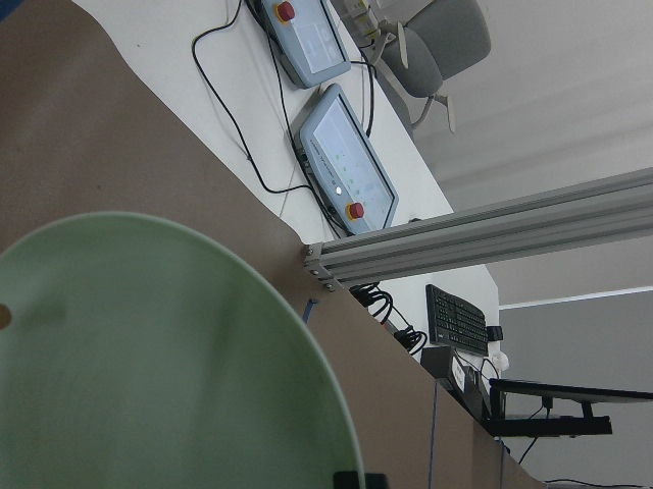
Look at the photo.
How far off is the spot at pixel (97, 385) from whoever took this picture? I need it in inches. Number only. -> 8
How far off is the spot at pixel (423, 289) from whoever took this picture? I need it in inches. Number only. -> 47
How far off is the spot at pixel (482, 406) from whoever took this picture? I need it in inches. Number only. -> 50
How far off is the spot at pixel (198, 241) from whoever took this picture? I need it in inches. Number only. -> 8
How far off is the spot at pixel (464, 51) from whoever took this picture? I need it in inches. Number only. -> 83
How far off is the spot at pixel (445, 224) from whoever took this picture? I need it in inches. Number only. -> 20
